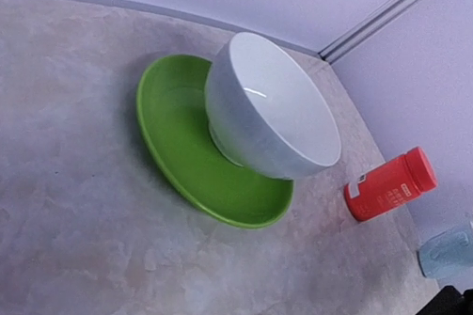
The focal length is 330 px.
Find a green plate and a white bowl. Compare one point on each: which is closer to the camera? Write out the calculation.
Green plate: pixel (181, 149), depth: about 22.5 cm
White bowl: pixel (275, 110), depth: about 27.3 cm
Comparison: 22.5 < 27.3
Closer: green plate
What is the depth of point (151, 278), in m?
0.176
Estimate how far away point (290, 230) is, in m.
0.278
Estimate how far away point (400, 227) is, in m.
0.485
